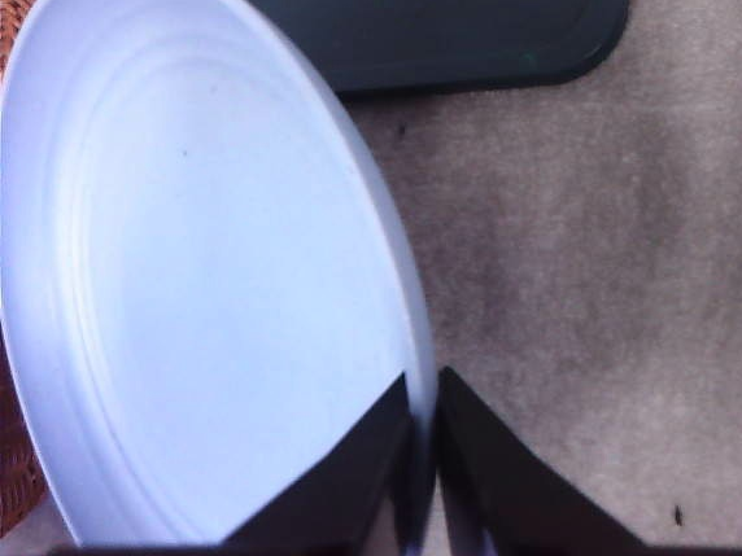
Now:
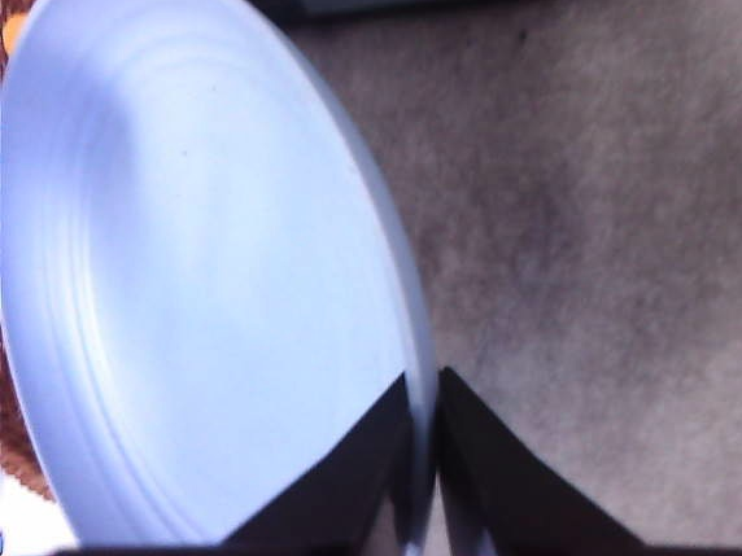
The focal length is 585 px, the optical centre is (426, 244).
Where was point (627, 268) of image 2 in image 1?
[500, 343]
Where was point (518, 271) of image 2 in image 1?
hidden
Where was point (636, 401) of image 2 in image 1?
hidden
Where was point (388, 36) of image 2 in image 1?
hidden
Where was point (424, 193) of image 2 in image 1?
hidden
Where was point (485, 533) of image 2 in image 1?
on the gripper
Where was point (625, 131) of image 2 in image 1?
[493, 219]
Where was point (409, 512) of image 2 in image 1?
on the gripper
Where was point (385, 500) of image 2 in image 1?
on the gripper
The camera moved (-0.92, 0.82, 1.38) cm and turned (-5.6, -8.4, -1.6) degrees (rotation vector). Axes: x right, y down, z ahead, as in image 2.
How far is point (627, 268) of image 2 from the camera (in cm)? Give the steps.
In image 1: (500, 343)
Lens distortion: small
With the camera's turn undone = (500, 343) rotated by (5.6, 8.4, 1.6) degrees = (586, 290)
Disparity in x = 586 - 627 = -41 px
Pixels from centre = 586 - 426 = 160 px
Depth = (focal length · move right - pixels from centre · move ahead) / disparity = (585 · (-0.92) - 160 · 1.38) / (-41) = (-538.2 - 220.8) / (-41) = -759 / (-41) = 18.5 cm
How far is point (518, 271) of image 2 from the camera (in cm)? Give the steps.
In image 1: hidden, so can't triangulate
Estimated depth ≈ 21.0 cm
